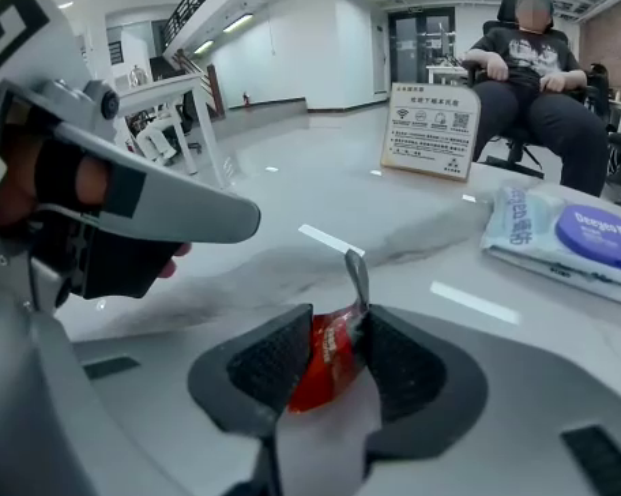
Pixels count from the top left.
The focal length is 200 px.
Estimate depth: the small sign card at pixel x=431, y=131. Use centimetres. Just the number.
19.7

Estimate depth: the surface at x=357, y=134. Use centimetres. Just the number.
206.1

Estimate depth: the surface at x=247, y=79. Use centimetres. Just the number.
441.1

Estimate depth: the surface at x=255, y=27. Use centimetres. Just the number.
318.7

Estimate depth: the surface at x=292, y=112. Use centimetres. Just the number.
390.3

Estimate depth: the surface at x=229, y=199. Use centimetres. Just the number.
9.5

